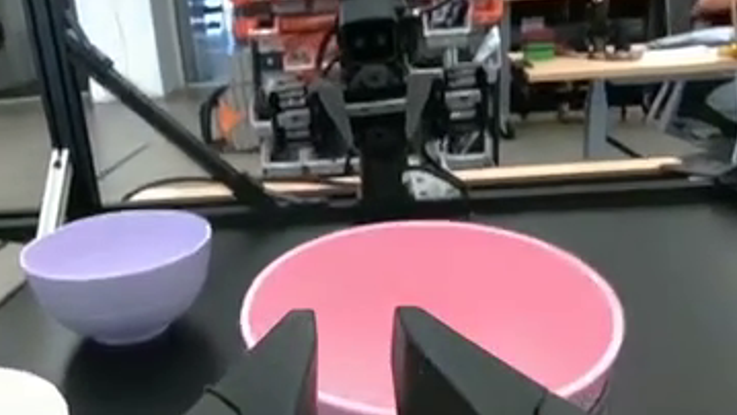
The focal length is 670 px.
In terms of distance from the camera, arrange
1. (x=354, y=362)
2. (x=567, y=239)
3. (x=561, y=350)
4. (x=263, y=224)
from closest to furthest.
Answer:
1. (x=561, y=350)
2. (x=354, y=362)
3. (x=567, y=239)
4. (x=263, y=224)

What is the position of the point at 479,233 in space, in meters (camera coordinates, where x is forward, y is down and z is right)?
(0.326, 0.013, 0.052)

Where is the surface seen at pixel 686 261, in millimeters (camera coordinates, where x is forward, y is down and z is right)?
(586, 46, 262)

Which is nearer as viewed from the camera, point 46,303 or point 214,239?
point 46,303

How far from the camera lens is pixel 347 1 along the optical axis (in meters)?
0.57

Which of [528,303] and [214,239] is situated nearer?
[528,303]

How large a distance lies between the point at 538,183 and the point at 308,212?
27.1cm

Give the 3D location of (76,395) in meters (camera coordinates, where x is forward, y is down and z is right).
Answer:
(0.431, 0.129, -0.200)

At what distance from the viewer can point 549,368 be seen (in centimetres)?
28.2

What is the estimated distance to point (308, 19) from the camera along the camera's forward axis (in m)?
2.43

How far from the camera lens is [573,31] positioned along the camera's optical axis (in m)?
3.01

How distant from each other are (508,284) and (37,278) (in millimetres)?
321

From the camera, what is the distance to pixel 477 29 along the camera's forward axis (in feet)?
8.15

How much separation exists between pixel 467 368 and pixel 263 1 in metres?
2.52

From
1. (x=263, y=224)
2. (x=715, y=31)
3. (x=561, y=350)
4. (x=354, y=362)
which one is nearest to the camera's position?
(x=561, y=350)

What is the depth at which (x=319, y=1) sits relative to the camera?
7.849ft

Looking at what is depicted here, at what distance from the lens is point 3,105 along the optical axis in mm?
4226

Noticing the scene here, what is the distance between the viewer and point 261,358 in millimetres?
83

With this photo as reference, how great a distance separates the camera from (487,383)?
0.256 ft

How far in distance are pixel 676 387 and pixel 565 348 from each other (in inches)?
7.16

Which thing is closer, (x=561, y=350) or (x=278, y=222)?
(x=561, y=350)

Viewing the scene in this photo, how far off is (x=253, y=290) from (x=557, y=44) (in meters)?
2.92

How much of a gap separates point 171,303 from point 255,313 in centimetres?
22.6
